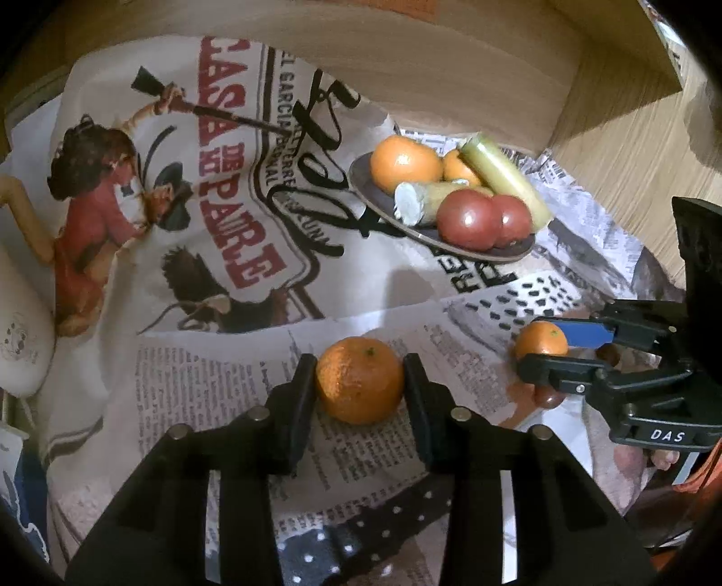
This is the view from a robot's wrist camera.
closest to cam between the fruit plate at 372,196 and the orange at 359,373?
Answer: Closer: the orange
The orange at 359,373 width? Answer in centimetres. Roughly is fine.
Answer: 3 cm
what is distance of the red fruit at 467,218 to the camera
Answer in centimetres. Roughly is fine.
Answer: 17 cm from the camera.
